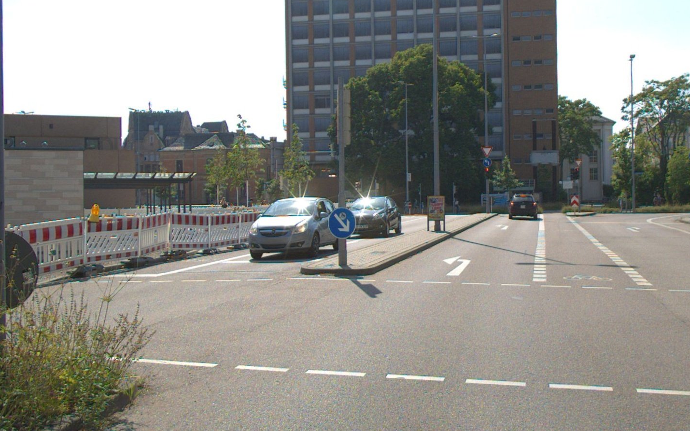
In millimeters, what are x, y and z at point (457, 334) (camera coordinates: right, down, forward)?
(1257, 1263, 8664)

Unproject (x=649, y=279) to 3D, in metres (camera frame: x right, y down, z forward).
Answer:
(5.60, 1.12, 14.13)

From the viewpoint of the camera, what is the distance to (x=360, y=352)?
7.72 meters

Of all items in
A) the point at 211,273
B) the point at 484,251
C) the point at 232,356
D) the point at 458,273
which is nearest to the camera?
the point at 232,356

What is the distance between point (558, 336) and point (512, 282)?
501 cm

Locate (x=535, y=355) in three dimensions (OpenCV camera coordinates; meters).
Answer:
(1.87, 1.31, 7.60)

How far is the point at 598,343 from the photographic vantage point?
8108mm

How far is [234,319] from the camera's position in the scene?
382 inches

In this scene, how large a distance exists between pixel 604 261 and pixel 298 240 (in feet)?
23.8

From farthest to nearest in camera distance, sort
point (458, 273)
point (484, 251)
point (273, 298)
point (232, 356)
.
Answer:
point (484, 251)
point (458, 273)
point (273, 298)
point (232, 356)

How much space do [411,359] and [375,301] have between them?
12.8ft

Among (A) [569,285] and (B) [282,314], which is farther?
(A) [569,285]

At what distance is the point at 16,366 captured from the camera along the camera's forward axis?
16.9 feet

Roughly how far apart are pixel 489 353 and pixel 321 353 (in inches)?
65.1

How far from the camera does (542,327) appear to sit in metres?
9.06

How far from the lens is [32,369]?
17.2 ft

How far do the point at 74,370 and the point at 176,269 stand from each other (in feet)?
40.8

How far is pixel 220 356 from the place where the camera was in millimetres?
7519

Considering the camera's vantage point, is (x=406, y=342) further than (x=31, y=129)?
No

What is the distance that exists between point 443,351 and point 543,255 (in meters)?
12.4

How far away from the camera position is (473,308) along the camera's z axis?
10.8 m

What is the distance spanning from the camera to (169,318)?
9.91 meters

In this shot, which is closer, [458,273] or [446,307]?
[446,307]
